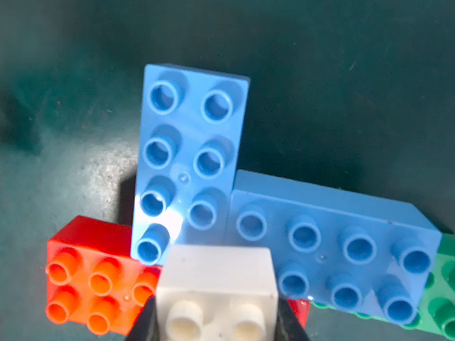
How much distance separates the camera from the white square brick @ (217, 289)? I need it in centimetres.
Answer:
7.8
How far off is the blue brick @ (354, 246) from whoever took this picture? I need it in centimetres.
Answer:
9.9
